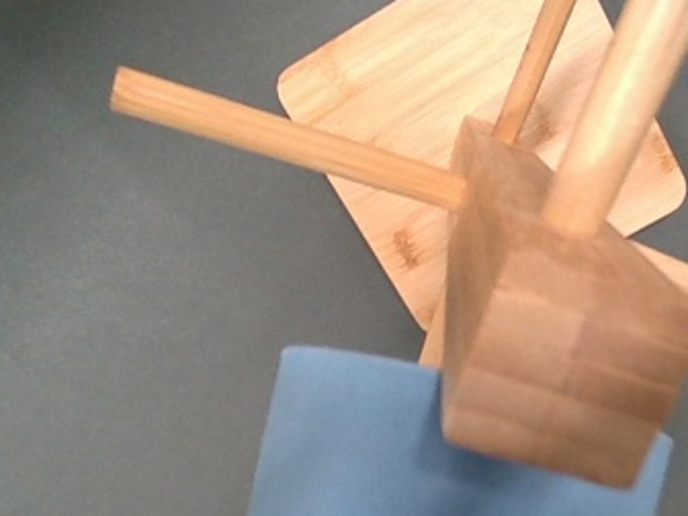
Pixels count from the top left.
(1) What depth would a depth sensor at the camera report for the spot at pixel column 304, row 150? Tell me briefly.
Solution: Depth: 7.6 inches.
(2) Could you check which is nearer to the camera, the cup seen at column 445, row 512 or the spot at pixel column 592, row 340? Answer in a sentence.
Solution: The spot at pixel column 592, row 340 is closer to the camera.
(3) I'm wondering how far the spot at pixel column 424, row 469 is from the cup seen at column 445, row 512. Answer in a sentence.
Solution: I get 0.3 inches.
